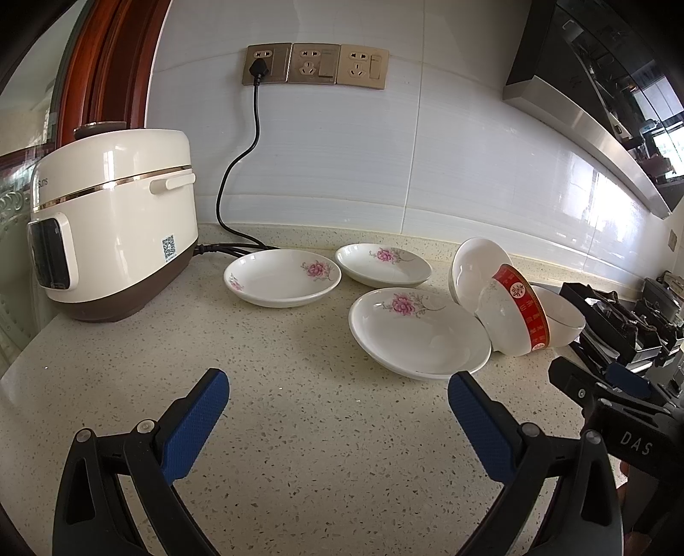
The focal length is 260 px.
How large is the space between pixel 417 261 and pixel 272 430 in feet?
1.14

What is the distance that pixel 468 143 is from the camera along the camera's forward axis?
394 millimetres

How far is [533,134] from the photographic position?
14.35 inches

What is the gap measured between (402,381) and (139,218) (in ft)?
1.03

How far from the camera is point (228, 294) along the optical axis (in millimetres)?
317

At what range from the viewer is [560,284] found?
50.0 cm

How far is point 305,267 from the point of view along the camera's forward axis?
38.1cm

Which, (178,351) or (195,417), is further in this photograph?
(178,351)

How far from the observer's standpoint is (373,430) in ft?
0.57

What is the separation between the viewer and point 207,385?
8.5 cm

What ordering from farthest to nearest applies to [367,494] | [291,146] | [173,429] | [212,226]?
[212,226] → [291,146] → [367,494] → [173,429]

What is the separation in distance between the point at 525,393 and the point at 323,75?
531 millimetres

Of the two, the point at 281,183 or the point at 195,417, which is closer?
the point at 195,417

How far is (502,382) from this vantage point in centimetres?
21.6

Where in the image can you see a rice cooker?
[111,231]

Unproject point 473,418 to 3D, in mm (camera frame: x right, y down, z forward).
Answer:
(48, 44, 77)

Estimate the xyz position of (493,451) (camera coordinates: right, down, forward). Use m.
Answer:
(0.048, 0.049, 0.060)

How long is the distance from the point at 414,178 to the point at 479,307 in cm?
28.9
